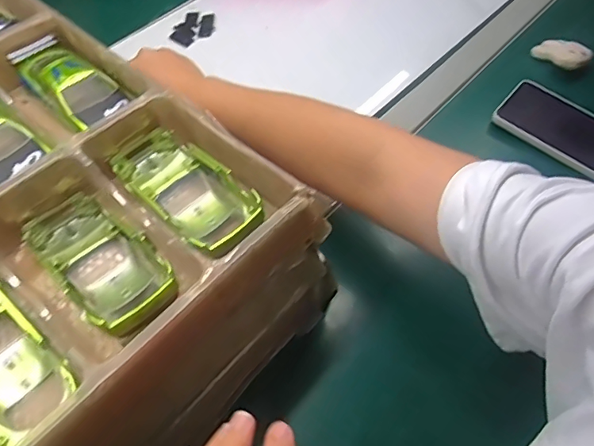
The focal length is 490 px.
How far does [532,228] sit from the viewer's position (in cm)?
27.6

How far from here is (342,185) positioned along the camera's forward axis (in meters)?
0.393

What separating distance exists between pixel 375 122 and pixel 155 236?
0.614 ft

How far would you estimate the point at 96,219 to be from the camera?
1.197ft

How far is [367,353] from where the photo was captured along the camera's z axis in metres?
0.493

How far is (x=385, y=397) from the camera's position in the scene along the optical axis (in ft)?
1.534

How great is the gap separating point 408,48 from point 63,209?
921mm

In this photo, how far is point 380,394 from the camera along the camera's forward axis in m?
0.471

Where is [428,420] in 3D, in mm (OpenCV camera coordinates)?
(121, 180, 441)

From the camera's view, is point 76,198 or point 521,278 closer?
point 521,278

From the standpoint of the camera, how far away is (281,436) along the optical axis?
25.7 cm

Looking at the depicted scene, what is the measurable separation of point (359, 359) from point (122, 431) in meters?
0.256

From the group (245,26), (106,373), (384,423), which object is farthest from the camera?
(245,26)

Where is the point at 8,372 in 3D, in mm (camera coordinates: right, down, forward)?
(-172, 89, 304)

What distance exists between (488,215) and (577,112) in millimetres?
350

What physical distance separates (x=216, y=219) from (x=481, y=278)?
0.185 metres

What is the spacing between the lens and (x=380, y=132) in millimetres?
371

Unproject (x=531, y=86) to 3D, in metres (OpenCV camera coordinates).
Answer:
(0.282, -0.163, 0.571)

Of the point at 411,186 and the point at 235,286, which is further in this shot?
the point at 411,186

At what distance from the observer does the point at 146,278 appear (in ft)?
1.077

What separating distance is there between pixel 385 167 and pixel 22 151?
0.270 m

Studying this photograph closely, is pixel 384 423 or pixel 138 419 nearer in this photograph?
pixel 138 419

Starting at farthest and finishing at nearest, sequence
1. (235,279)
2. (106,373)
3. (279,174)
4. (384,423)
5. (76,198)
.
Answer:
(384,423) → (76,198) → (279,174) → (235,279) → (106,373)
